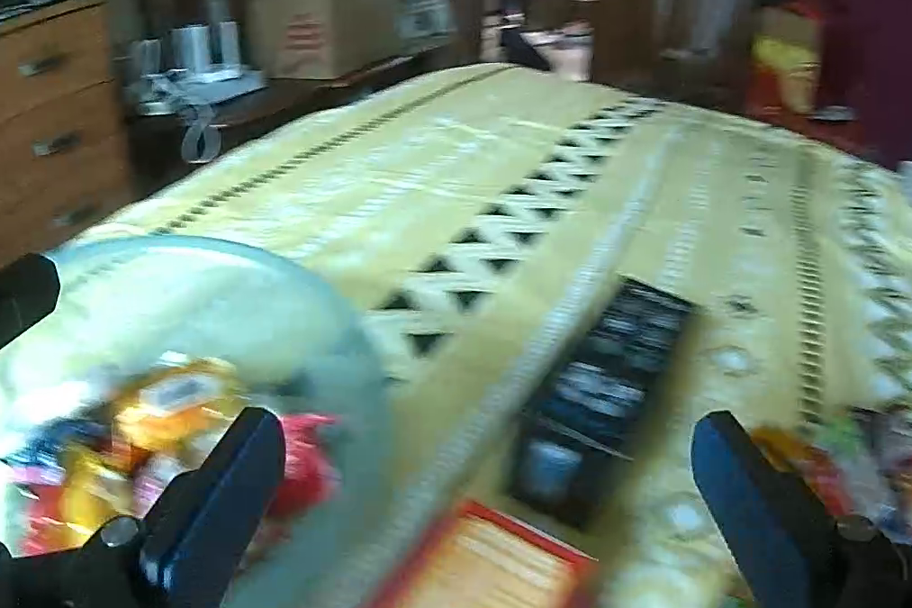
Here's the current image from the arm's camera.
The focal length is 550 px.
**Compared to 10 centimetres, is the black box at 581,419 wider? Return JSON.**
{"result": false}

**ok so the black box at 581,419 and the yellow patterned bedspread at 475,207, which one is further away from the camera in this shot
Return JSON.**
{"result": "yellow patterned bedspread"}

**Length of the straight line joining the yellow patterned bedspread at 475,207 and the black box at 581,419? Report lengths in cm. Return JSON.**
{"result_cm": 42.1}

